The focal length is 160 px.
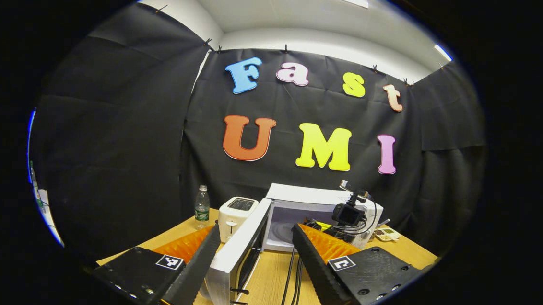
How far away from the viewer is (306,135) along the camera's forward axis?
0.872 metres

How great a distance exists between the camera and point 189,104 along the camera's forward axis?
849 mm

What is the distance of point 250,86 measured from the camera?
92.1 cm

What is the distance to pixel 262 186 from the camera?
0.832 metres

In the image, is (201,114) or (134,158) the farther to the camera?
(201,114)

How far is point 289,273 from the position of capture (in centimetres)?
30.7

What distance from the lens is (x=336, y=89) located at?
0.908 m

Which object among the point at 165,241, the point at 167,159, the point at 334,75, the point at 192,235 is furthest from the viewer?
the point at 334,75

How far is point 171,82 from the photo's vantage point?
0.679m

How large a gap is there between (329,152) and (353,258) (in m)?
0.839

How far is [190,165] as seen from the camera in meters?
0.840

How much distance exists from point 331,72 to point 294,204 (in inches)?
41.38

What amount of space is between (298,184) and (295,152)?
199 millimetres

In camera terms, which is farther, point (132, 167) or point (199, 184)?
point (199, 184)

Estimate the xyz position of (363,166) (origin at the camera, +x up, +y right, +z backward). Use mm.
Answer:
(-88, 563, -810)

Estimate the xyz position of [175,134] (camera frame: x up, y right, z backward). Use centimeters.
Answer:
(13.1, -56.7, -77.8)

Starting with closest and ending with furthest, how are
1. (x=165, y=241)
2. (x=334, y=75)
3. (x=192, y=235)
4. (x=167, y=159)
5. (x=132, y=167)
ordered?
(x=192, y=235) → (x=165, y=241) → (x=132, y=167) → (x=167, y=159) → (x=334, y=75)

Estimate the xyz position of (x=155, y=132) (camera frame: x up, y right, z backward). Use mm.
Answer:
(130, -619, -646)

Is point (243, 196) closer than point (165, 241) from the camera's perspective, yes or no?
No

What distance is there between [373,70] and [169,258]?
1559 mm

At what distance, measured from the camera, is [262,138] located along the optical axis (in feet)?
2.849

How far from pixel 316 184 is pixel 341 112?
0.538 metres

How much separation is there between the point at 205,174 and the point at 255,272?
26.74 inches
